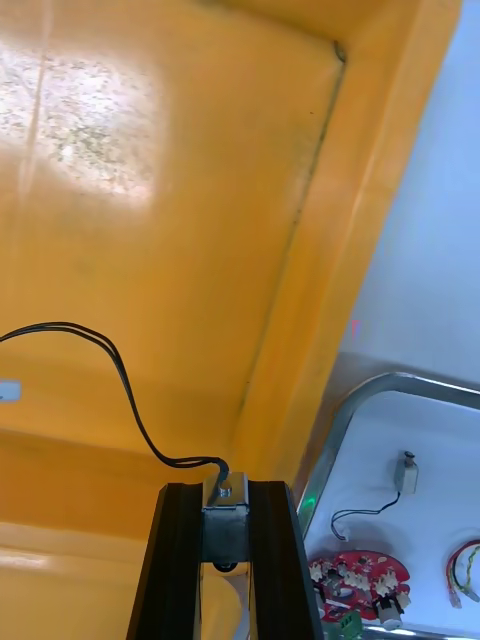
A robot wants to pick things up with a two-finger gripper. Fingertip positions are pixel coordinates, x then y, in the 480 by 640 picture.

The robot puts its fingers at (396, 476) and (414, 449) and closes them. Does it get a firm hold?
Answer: No

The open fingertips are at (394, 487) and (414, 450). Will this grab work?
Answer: No

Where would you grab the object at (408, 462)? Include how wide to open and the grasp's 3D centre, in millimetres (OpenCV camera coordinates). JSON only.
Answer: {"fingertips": [[382, 469], [425, 469]], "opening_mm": 33, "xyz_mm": [125, 115, 281]}

